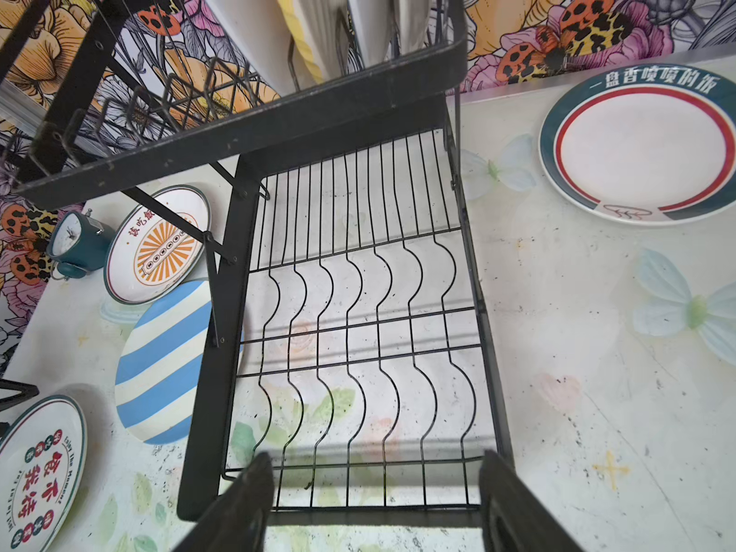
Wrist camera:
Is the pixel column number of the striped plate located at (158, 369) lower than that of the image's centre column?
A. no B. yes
B. yes
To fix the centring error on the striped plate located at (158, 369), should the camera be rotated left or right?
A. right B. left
B. left
